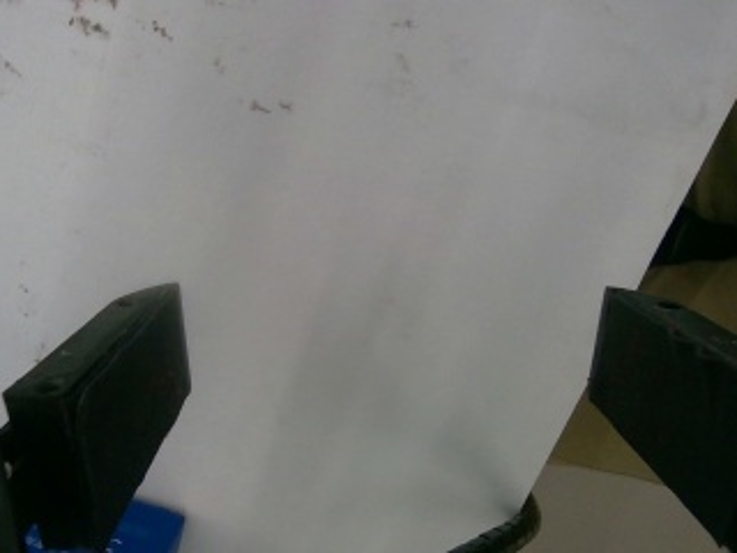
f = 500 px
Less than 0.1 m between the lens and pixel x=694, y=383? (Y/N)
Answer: Y.
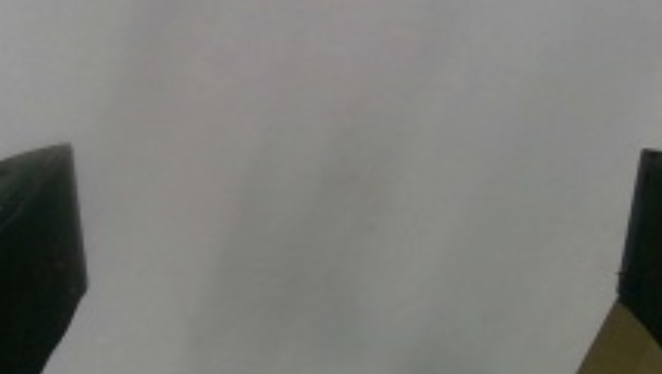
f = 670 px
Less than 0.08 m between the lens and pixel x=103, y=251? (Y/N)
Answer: N.
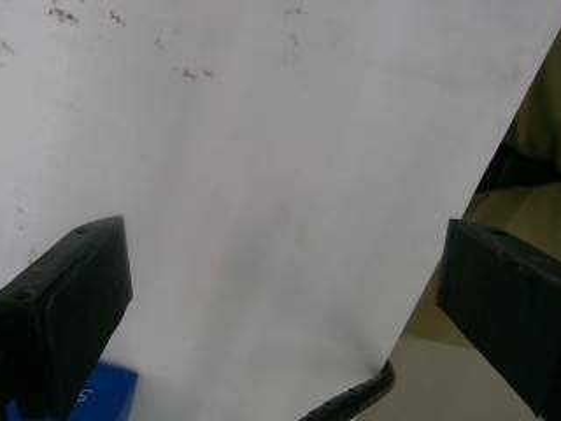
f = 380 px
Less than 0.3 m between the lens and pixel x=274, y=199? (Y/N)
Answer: Y.
